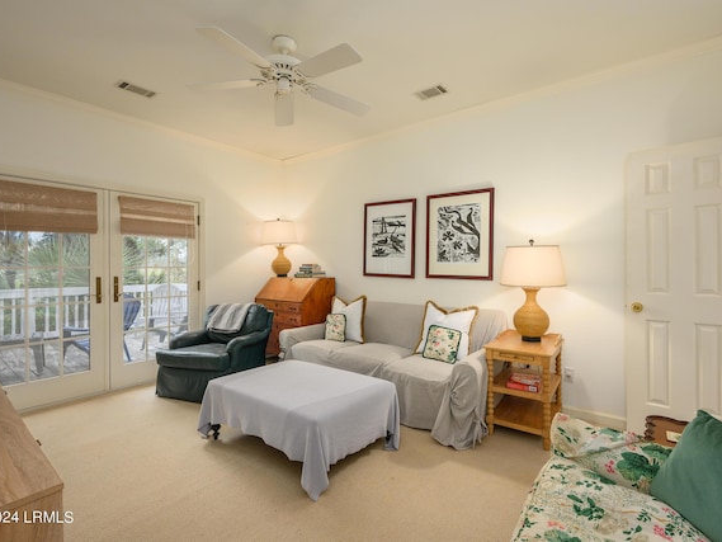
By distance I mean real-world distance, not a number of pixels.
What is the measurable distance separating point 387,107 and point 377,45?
1.00 metres

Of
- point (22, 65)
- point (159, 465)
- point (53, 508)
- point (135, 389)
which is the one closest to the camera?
point (53, 508)

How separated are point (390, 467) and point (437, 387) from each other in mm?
684

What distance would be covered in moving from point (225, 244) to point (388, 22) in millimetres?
3344

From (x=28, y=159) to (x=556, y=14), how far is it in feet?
14.0

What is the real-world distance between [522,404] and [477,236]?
5.00ft

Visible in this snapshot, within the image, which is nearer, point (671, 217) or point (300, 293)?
point (671, 217)

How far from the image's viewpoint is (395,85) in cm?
316

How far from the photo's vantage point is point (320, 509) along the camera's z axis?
1977mm

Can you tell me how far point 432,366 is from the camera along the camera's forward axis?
303 cm

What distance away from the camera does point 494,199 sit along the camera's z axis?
343 centimetres

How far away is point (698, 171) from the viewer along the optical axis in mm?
2440

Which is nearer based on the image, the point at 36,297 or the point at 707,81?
the point at 707,81

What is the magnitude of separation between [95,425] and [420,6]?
3.80 metres

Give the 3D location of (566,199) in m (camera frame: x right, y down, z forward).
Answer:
(1.71, -0.59, 3.04)

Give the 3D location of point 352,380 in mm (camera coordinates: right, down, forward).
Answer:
(-57, 775, 2668)

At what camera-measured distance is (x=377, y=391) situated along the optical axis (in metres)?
2.50

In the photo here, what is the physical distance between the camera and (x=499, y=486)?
215cm

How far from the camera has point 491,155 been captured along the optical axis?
346 cm

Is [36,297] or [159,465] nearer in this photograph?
[159,465]

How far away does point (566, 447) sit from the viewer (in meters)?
1.54

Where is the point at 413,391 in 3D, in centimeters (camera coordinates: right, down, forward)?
(41, 95, 293)

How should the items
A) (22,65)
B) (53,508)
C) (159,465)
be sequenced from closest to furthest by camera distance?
(53,508) → (159,465) → (22,65)
